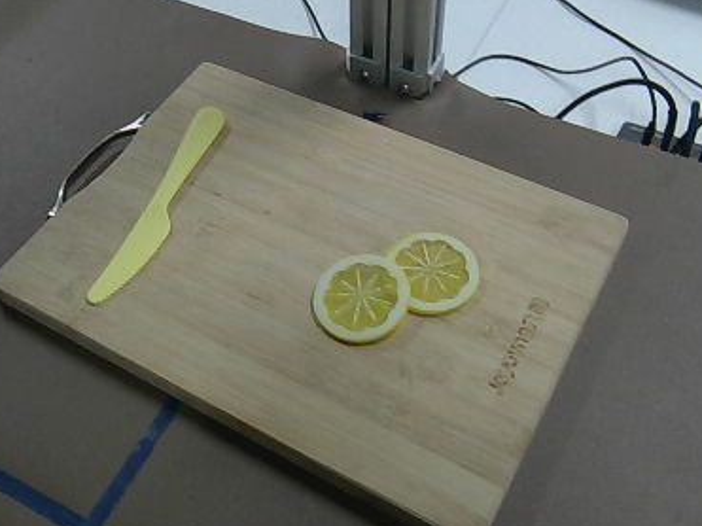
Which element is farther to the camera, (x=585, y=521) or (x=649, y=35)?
(x=649, y=35)

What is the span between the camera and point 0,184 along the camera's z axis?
23.74 inches

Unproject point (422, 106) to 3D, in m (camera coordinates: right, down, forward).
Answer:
(0.052, -0.114, 0.638)

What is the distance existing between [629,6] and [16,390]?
0.679 m

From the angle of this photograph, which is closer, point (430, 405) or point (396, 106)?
point (430, 405)

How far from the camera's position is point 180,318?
515mm

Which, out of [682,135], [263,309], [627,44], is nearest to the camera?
[263,309]

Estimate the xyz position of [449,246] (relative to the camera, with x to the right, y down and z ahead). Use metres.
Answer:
(0.060, -0.010, 0.541)

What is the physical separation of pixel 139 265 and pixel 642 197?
0.330 meters

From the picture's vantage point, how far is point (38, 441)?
1.592ft

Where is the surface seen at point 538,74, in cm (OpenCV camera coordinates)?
(17.3, -17.4, 81.3)

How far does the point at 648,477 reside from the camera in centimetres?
47.1

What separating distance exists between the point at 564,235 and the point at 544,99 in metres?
0.277

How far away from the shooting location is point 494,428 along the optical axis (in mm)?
472

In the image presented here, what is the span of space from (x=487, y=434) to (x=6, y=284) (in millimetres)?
301

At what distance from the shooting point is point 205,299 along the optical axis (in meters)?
0.523

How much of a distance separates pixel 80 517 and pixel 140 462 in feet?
0.136

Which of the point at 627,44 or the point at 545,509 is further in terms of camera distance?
the point at 627,44

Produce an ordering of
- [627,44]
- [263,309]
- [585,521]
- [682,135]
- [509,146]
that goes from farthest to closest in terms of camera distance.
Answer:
[627,44] > [682,135] > [509,146] > [263,309] > [585,521]

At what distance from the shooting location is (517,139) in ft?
2.034

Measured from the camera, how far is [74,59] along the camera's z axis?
68.4cm

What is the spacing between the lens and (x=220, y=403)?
18.97 inches

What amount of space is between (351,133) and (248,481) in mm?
253
